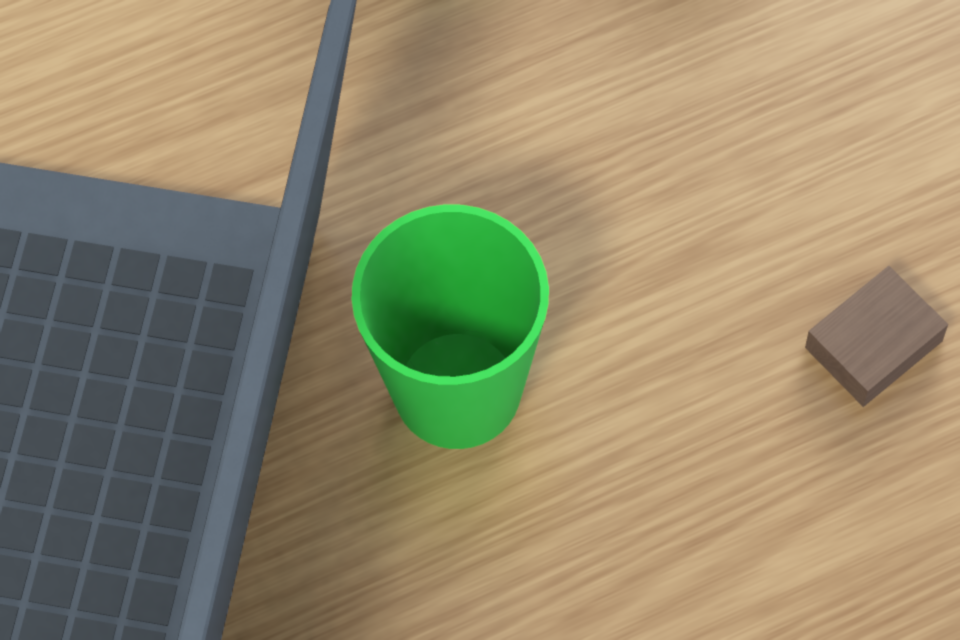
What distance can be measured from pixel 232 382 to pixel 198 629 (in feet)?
0.826

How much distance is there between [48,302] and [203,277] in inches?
2.43

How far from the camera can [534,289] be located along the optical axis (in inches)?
40.65

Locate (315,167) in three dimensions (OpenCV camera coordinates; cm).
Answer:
(-5.4, -5.0, 91.5)

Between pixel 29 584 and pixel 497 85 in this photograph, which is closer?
pixel 29 584

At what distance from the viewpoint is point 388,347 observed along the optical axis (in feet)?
3.525

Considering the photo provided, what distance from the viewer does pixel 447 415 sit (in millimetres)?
1046

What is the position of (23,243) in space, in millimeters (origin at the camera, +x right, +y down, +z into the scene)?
(-182, -30, 1120)

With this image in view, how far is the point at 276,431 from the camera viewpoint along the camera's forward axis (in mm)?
1099

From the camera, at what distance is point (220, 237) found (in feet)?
3.672

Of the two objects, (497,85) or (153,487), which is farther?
(497,85)

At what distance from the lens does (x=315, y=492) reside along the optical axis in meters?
1.088

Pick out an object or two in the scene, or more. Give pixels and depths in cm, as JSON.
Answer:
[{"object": "block", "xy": [876, 336], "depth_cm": 109.1}]

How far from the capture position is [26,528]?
1.071 metres

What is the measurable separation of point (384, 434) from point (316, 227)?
89 mm

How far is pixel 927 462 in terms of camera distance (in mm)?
1088

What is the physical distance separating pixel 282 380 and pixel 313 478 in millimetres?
43

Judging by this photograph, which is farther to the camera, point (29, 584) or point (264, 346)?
point (29, 584)
